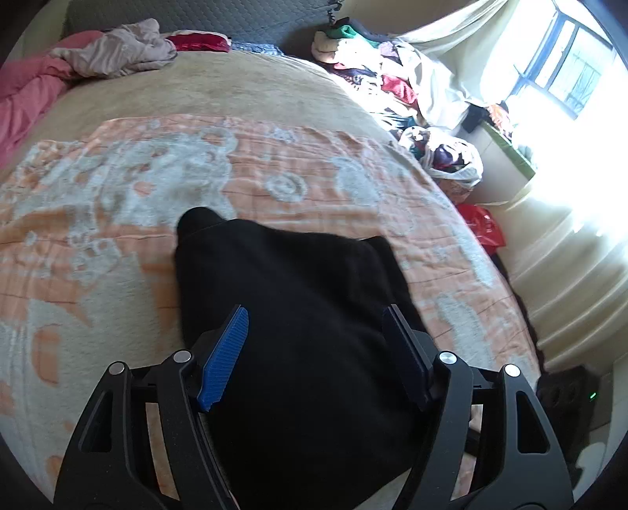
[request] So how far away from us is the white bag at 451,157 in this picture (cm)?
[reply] About 117.8 centimetres from the camera.
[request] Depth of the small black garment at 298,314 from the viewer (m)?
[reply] 0.165 metres from the camera.
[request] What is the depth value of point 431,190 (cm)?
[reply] Around 49.1 centimetres.
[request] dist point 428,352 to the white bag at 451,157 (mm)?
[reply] 1464 millimetres or so.
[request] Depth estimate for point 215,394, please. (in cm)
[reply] It's roughly 6.6 centimetres from the lens.
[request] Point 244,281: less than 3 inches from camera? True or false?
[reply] False.
